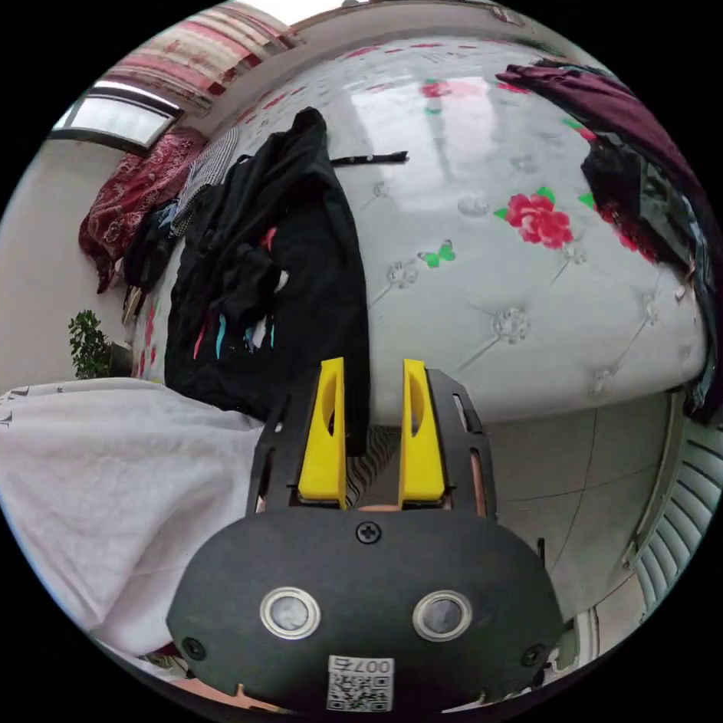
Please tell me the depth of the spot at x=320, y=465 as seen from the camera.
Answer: The spot at x=320, y=465 sits about 6.6 cm away.
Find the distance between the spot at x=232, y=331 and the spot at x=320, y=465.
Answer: Looks like 33.4 cm.
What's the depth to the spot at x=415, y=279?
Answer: About 21.4 cm from the camera.
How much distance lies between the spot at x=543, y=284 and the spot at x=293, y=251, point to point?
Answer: I'd say 30.8 cm.
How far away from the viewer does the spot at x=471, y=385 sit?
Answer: The spot at x=471, y=385 sits about 18.5 cm away.
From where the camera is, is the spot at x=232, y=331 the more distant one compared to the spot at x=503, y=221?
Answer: Yes.
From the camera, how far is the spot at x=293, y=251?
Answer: Close to 27.2 cm.
